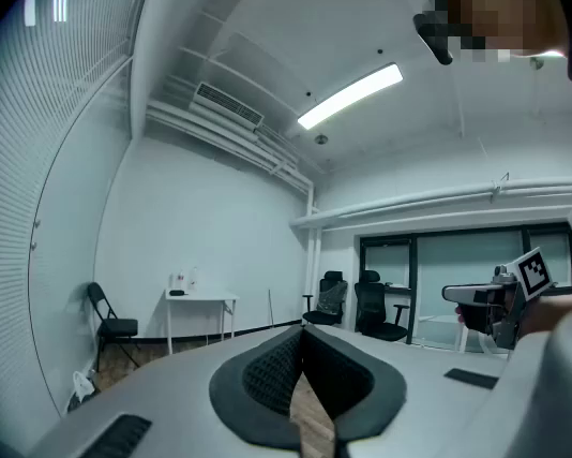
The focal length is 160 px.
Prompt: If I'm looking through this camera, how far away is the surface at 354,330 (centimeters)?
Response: 231.4 centimeters

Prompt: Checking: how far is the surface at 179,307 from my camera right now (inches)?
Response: 69.7 inches

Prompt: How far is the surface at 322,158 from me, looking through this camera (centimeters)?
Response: 311.9 centimeters

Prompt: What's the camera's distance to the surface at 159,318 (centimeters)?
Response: 158.2 centimeters

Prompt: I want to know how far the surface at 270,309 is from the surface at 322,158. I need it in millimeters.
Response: 3070 millimeters

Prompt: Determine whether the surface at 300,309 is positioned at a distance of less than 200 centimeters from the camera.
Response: no

